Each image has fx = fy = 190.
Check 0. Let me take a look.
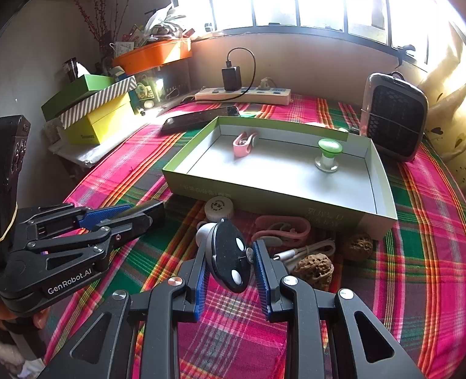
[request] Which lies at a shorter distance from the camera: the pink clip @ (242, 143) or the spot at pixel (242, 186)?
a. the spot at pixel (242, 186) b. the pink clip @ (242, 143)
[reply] a.
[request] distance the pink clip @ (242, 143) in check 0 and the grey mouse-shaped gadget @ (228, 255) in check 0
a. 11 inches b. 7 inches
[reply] b.
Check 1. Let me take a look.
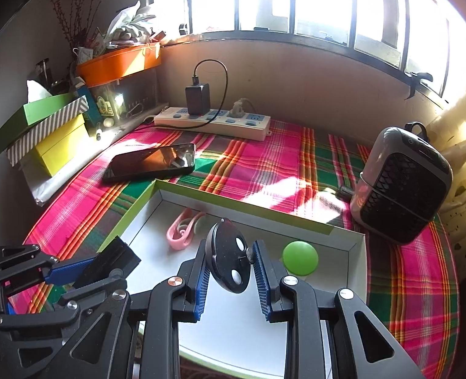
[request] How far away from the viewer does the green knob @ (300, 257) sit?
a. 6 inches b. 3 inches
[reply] a.
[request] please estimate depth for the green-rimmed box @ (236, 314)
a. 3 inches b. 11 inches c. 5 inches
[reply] c.
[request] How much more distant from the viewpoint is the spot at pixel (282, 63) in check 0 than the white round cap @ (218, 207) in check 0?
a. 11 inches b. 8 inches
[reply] a.
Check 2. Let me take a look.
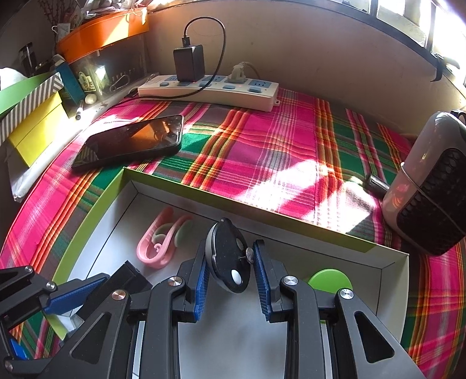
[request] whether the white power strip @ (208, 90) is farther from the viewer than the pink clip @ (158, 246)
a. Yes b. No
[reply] a.
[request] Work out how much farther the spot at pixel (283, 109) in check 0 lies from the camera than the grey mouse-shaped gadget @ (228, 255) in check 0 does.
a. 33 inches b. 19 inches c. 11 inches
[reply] c.
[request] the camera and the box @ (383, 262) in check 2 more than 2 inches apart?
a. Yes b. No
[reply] a.
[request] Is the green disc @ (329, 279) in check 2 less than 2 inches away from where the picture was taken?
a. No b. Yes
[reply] a.
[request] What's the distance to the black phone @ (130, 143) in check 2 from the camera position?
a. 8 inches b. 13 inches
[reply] a.
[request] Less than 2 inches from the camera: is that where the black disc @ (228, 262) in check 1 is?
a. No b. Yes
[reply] a.
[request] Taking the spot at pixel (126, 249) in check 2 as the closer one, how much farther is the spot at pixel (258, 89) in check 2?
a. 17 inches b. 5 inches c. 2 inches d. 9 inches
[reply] b.
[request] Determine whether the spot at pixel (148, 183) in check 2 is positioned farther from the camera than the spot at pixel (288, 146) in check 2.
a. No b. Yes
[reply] a.
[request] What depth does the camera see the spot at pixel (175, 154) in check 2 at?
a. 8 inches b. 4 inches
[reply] a.
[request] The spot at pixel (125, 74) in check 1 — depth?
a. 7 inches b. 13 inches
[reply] b.
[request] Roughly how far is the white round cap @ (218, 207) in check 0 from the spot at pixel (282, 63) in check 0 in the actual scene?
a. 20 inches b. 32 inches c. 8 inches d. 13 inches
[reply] a.
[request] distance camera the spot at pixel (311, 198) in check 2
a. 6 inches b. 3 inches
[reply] a.
